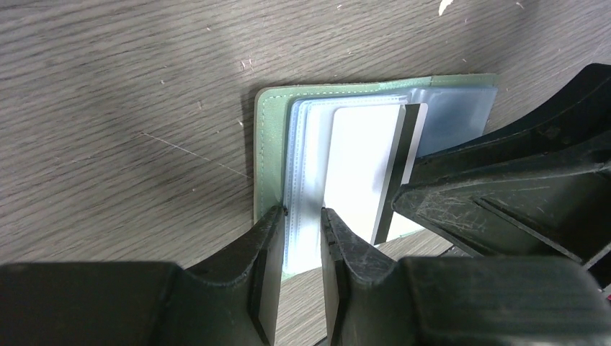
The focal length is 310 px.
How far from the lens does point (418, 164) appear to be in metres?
0.172

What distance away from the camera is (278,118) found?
5.06 inches

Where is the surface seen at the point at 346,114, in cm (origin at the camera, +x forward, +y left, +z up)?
(13.9, -1.9, 2.7)

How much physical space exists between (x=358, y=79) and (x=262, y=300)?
0.351ft

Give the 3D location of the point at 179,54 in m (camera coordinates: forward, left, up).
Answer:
(0.103, 0.042, 0.040)

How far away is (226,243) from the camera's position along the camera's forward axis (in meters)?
0.145

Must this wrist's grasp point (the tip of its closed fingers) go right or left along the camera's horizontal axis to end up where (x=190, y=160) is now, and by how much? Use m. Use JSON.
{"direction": "left", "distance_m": 0.042}

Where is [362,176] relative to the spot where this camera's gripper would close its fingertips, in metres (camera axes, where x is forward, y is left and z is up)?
(0.012, -0.032, 0.017)

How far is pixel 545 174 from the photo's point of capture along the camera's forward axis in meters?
0.125

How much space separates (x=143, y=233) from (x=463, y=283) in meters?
0.122

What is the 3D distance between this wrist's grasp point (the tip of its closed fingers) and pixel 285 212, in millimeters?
7

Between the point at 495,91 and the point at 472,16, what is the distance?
51mm

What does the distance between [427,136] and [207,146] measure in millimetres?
120

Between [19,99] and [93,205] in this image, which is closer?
[19,99]

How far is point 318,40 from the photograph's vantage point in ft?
0.414

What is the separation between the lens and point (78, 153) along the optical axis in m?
0.100

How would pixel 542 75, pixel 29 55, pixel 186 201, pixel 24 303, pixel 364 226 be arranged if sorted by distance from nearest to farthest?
pixel 24 303 → pixel 29 55 → pixel 186 201 → pixel 364 226 → pixel 542 75

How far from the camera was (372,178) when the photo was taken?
0.542 feet

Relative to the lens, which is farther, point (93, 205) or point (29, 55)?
point (93, 205)

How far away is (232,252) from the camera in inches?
3.47

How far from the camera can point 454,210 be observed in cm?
14.6

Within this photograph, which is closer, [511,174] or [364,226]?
[511,174]

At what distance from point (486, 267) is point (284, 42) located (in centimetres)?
10.9

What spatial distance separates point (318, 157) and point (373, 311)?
0.100 m

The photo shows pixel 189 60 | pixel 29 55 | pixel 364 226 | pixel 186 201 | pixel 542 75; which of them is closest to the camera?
pixel 29 55

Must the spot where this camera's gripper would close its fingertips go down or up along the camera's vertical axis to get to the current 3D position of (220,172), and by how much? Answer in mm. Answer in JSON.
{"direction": "up", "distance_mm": 19}

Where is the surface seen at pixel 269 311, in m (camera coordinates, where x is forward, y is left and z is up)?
(0.091, 0.010, -0.040)
